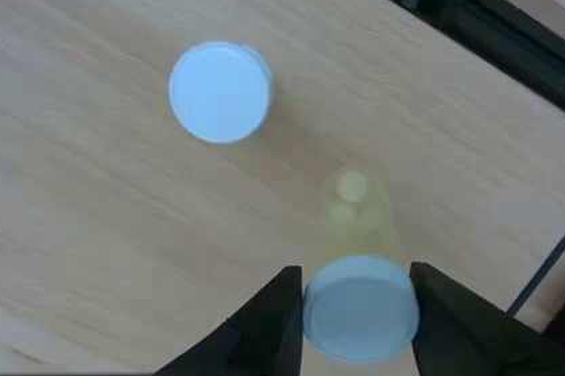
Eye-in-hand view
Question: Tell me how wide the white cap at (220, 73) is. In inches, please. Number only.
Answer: 1.0

